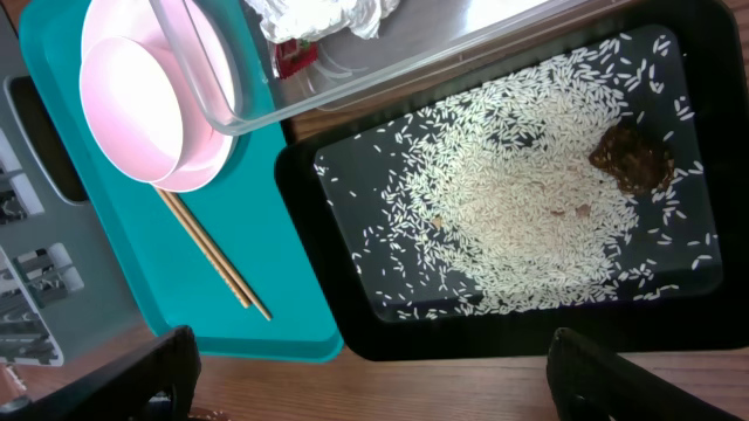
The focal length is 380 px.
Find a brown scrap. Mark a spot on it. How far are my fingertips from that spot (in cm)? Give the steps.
Where the fingertips would meet: pixel (370, 348), depth ~ 9.5 cm
Brown scrap: pixel (633, 158), depth ~ 20.5 cm
Ahead = object depth - fingertip depth = 20.5 - 9.5 = 11.0 cm
Right of the fingertips ~ 14.3 cm
Down from the fingertips ~ -6.2 cm
Distance = sqrt(ahead**2 + right**2 + down**2) = sqrt(11.0**2 + 14.3**2 + (-6.2)**2) = 19.1 cm
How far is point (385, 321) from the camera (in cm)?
34.2
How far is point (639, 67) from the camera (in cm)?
20.7
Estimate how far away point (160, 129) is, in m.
0.37
